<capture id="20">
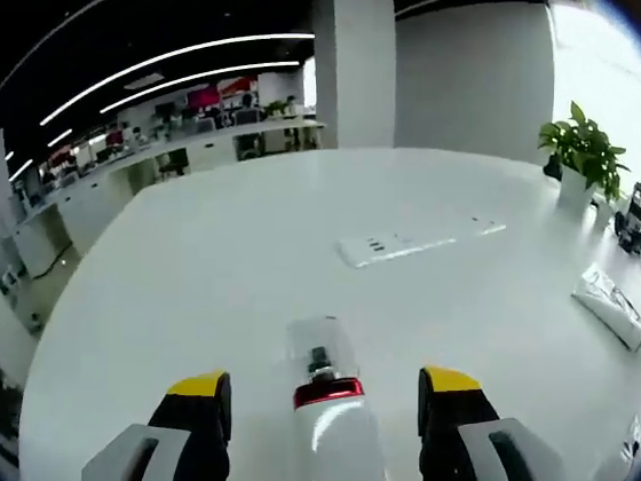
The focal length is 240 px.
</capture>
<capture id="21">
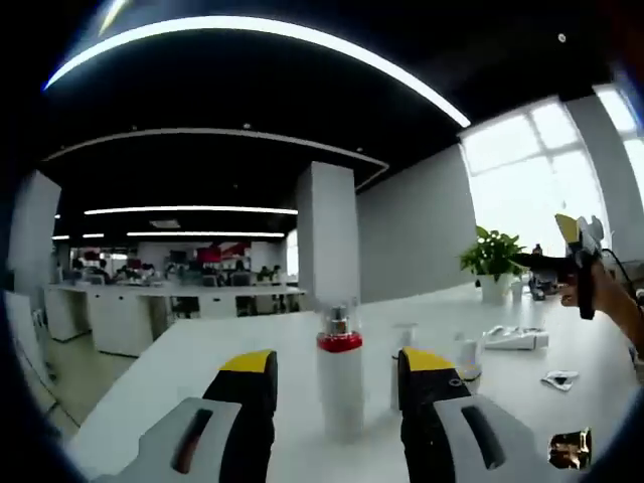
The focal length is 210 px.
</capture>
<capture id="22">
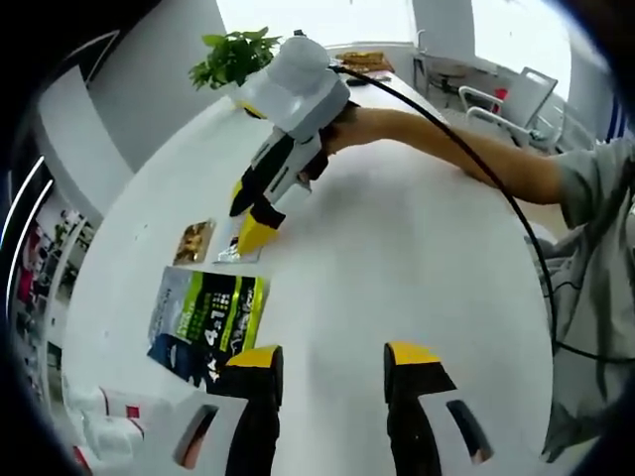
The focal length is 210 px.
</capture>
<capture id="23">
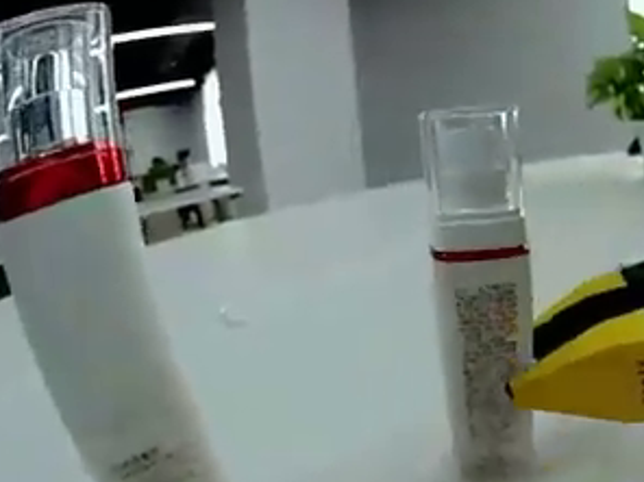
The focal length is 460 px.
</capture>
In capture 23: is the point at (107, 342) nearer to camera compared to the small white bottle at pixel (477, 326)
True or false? True
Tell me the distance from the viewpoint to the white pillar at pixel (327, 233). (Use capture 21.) ~114.2 in
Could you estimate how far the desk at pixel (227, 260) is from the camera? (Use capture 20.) ~10.5 in
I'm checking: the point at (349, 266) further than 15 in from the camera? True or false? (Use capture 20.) False
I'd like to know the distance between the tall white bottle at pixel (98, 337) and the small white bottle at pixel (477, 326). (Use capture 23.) ~4.1 in
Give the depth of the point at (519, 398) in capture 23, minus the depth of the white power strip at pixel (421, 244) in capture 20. -6.5 in
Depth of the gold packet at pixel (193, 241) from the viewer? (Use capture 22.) ~9.4 in
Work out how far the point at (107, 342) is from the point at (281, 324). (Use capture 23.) ~8.9 in
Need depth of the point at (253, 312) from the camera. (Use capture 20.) ~7.8 in
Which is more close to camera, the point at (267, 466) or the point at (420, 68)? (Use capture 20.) The point at (267, 466)
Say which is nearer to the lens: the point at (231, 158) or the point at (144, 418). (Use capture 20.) The point at (144, 418)
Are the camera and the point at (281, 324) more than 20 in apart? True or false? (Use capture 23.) False
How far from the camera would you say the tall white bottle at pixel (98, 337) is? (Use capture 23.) ~4.0 in
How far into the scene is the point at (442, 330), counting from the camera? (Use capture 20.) ~6.8 in
